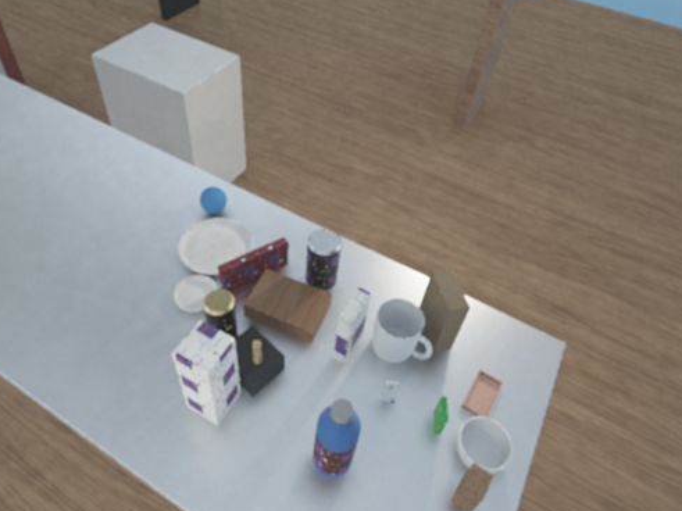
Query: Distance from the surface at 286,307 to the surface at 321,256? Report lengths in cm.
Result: 11.8
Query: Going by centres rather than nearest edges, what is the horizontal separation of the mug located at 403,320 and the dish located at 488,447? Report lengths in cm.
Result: 23.2
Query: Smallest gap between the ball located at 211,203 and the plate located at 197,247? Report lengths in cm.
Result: 1.4
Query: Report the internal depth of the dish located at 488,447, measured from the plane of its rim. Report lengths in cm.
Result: 3.3
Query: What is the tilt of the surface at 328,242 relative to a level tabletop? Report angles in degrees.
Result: 0
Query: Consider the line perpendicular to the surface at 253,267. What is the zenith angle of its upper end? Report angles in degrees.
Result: 89
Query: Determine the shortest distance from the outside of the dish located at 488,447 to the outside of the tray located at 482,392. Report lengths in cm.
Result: 1.2
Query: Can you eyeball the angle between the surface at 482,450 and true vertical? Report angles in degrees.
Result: 90
